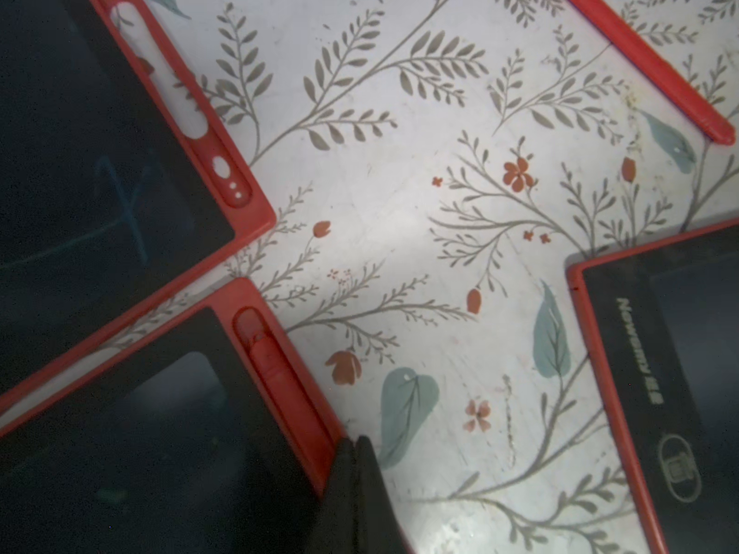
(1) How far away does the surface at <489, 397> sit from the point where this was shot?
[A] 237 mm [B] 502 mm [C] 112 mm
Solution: [C] 112 mm
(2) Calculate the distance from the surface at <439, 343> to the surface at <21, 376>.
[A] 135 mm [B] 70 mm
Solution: [A] 135 mm
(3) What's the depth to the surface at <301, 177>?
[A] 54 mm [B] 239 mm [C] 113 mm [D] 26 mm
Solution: [C] 113 mm
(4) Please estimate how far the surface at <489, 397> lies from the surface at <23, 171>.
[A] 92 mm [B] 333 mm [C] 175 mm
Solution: [C] 175 mm
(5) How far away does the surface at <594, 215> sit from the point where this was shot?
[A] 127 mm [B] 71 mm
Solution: [A] 127 mm
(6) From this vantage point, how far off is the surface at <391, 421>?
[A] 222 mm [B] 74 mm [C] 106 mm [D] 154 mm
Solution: [C] 106 mm
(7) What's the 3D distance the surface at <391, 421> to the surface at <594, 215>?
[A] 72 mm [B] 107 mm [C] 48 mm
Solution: [B] 107 mm
